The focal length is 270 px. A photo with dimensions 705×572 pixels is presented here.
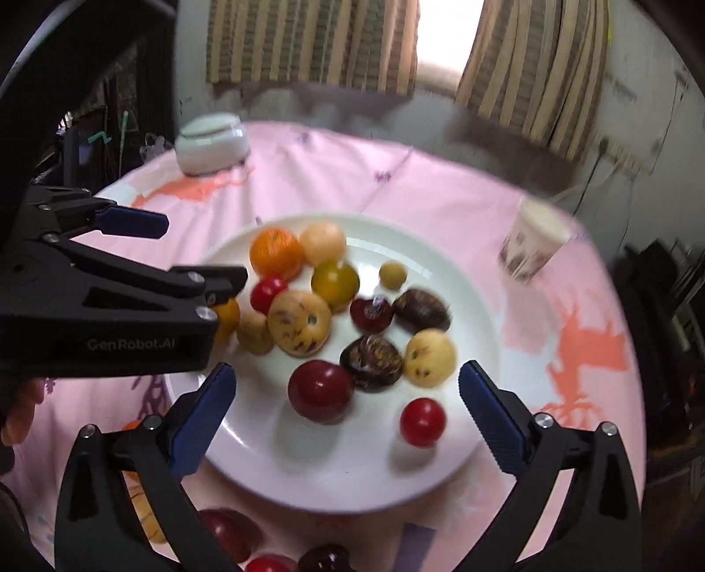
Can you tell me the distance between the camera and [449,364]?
16.9 centimetres

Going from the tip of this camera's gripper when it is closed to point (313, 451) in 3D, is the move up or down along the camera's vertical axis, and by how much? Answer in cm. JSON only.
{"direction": "down", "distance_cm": 6.7}

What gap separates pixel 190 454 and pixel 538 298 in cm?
33.8

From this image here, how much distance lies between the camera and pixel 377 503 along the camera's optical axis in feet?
0.352

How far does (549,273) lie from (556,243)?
0.096 metres

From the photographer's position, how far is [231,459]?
118 mm

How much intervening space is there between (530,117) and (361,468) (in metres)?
0.864

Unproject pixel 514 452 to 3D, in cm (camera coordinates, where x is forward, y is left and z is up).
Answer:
(6.2, -5.2, -5.2)

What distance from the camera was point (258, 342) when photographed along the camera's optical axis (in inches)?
6.95

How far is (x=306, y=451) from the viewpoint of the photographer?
14.7cm

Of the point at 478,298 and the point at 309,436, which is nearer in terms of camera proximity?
the point at 309,436

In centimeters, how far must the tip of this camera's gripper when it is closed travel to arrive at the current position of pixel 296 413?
6.9

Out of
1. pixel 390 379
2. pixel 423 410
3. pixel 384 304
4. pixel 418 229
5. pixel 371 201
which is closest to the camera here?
pixel 423 410

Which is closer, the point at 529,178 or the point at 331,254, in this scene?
the point at 331,254

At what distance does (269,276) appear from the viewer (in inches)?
8.25

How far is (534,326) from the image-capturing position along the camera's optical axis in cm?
23.2

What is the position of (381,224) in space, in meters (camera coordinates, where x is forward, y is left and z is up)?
(0.269, -0.033, 0.064)

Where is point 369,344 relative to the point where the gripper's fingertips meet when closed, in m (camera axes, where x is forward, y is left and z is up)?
(0.052, -0.013, -0.003)

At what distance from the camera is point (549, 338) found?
220mm

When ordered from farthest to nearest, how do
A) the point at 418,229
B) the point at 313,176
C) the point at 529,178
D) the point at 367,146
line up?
the point at 529,178 > the point at 367,146 > the point at 313,176 > the point at 418,229

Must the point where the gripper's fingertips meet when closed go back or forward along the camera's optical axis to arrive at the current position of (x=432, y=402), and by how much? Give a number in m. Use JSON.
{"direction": "forward", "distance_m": 0.019}

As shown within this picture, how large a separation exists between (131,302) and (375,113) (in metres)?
1.037

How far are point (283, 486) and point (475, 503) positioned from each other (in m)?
0.131

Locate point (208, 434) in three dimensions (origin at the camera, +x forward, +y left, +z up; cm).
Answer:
(7.9, 5.2, -5.4)

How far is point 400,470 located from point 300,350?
10.2cm

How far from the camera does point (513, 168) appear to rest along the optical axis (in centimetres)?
77.8

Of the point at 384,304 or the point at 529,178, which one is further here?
the point at 529,178
